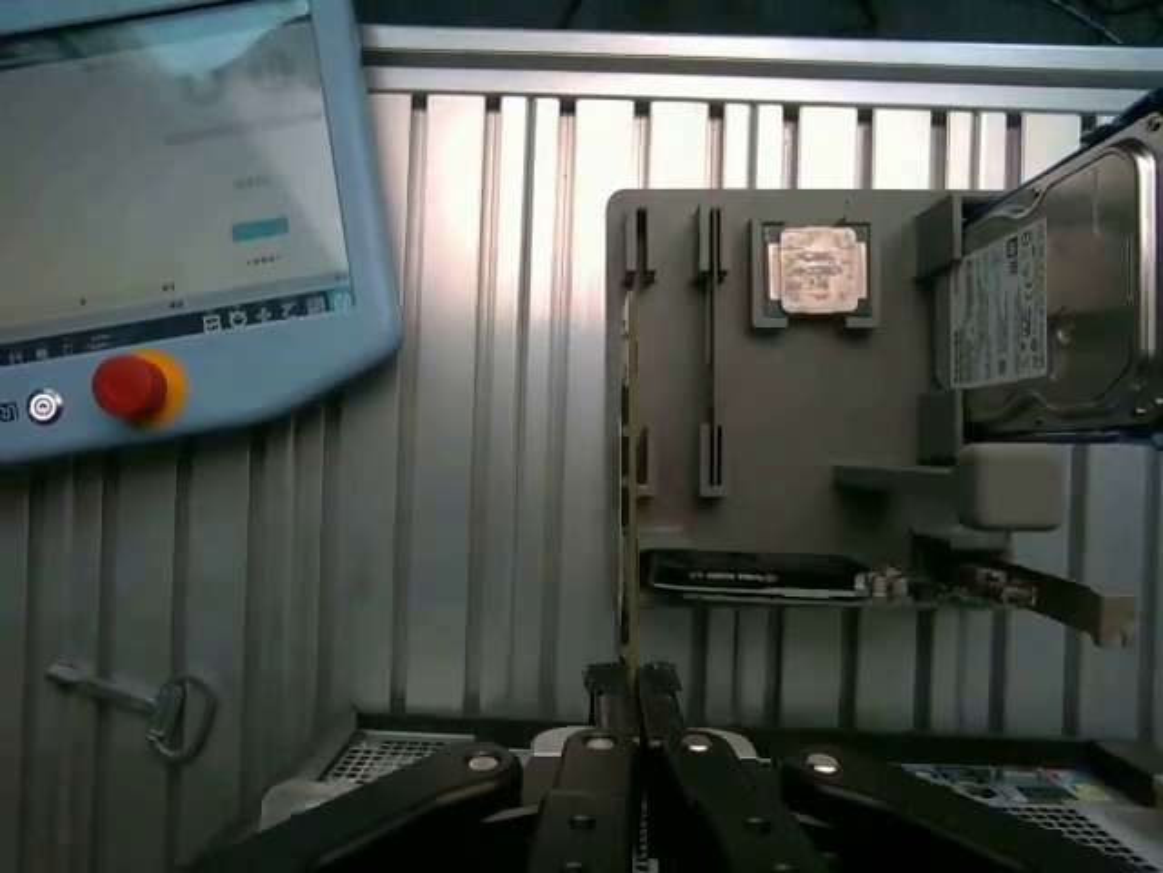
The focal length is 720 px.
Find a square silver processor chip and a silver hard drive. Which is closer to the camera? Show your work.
Square silver processor chip: at (818, 264), depth ≈ 35.7 cm
Silver hard drive: at (1047, 304), depth ≈ 27.3 cm
Compare the depths: 27.3 < 35.7
Closer to the camera: silver hard drive
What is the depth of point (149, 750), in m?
0.376
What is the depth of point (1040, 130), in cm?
37.8
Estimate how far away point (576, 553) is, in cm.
37.6
